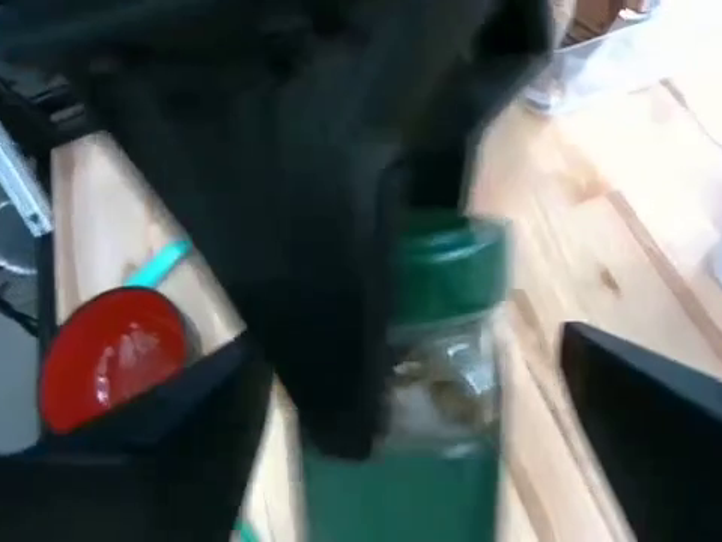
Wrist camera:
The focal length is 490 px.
The gripper's vertical error to the red bowl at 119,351, expressed in its own frame, is 13.3 centimetres down.
Seen from the wrist camera, the red bowl is offset from the fingertips by 20.9 centimetres left.
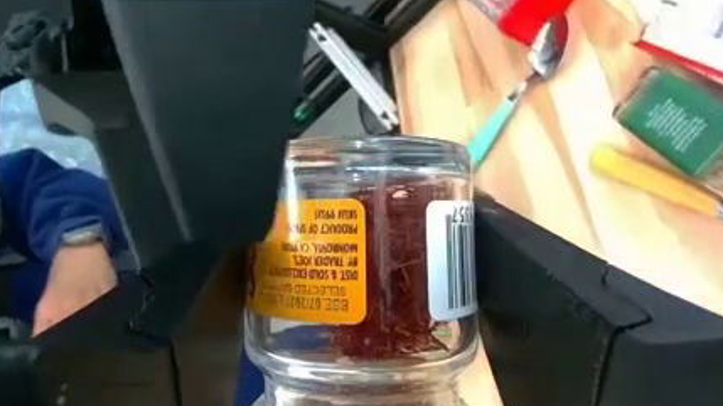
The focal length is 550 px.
Seen from the wrist camera, the spice jar at 359,288 is offset from the fingertips by 0.4 centimetres left.
